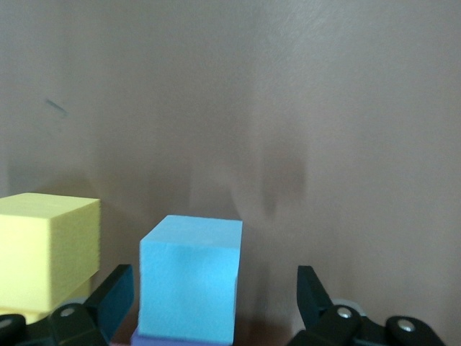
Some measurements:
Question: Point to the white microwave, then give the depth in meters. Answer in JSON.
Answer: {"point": null, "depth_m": null}

